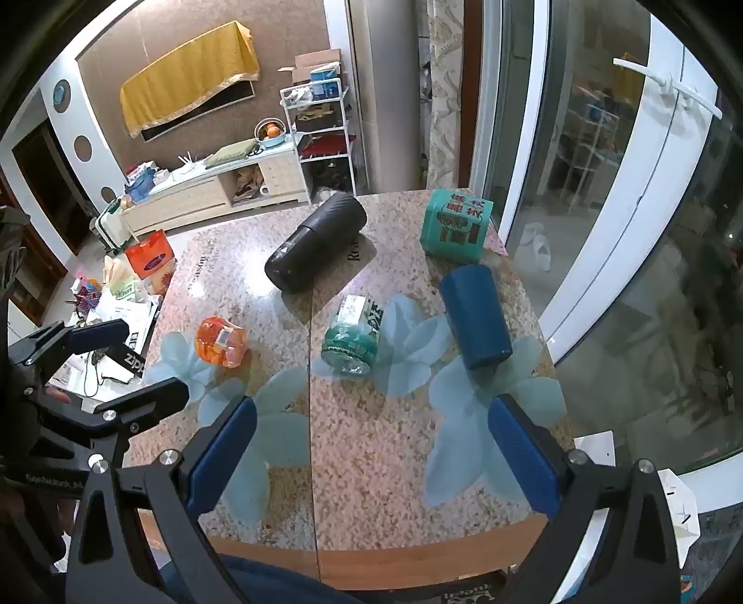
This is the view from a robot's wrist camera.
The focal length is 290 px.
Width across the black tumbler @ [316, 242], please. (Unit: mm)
Approximately 77 mm.
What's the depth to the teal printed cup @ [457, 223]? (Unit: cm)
Approximately 36.3 cm.
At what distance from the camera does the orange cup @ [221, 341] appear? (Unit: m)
Approximately 0.329 m.
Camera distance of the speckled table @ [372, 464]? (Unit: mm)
Approximately 291 mm.
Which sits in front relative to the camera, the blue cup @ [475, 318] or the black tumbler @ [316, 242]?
The blue cup.
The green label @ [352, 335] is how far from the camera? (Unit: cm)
Approximately 31.2 cm.
